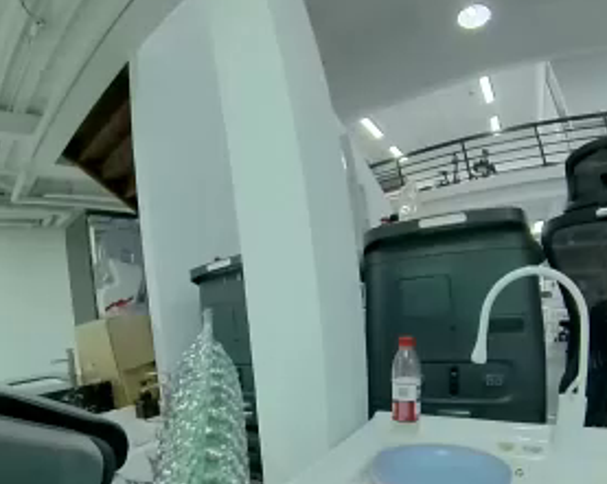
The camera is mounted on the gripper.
Query: Between the point at column 104, row 298 and the point at column 101, row 165, how far is it? Measure in m.
Result: ~1.50 metres
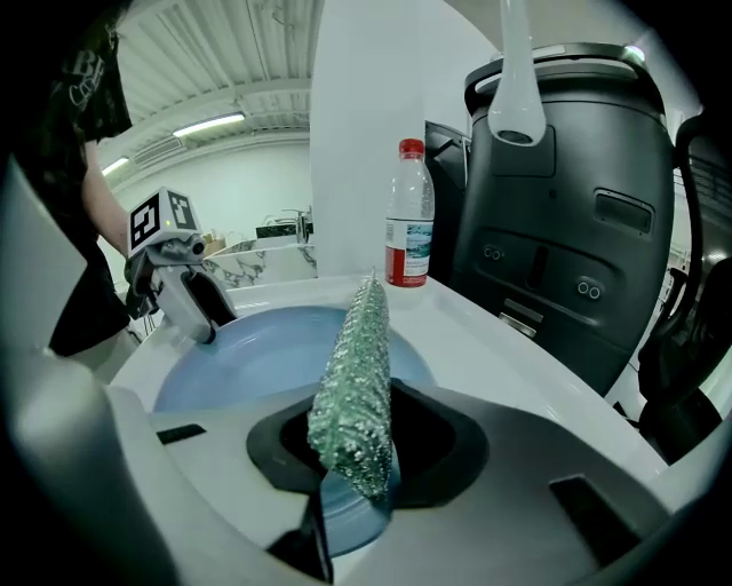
Query: Between the point at column 325, row 240 and the point at column 500, row 315, how far is it? Measure in m.
Result: ~0.45 metres
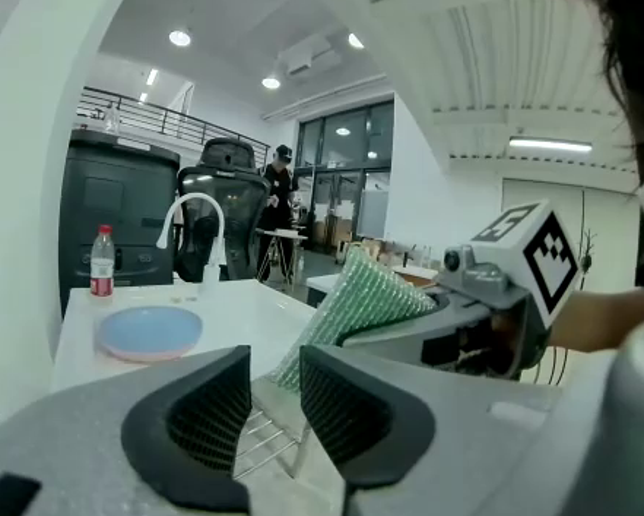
Query: Between the point at column 447, row 219 and the point at column 322, row 91, how far is it? Measure in m.
Result: ~5.22 metres
